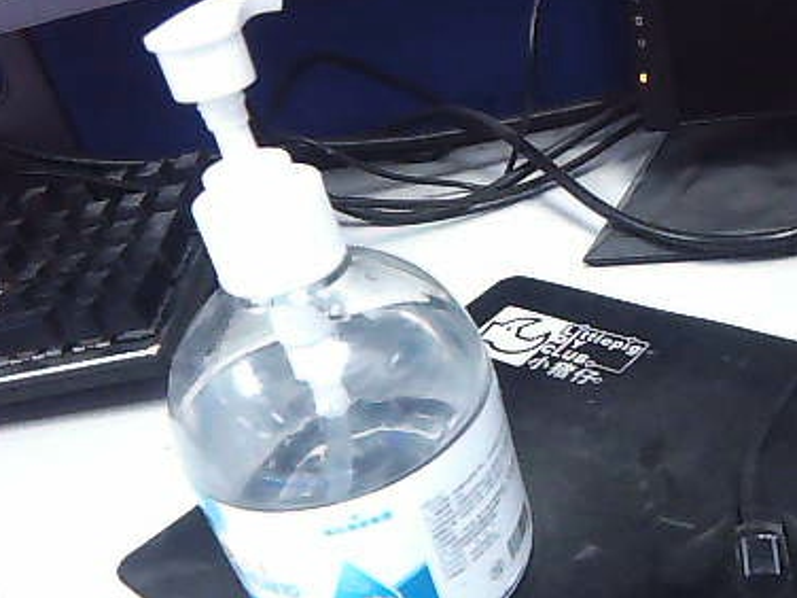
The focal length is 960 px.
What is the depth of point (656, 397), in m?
0.340
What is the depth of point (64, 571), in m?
0.328
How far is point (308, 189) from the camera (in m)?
0.218
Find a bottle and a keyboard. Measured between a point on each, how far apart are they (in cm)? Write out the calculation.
Bottle: pixel (338, 414), depth ~ 22.6 cm
Keyboard: pixel (30, 291), depth ~ 40.5 cm
Gap in the image plane ~ 16.9 cm
Depth gap = 40.5 - 22.6 = 17.9 cm
Total distance = sqrt(gap in the image plane**2 + depth gap**2) = sqrt(16.9**2 + 17.9**2) = 24.6 cm
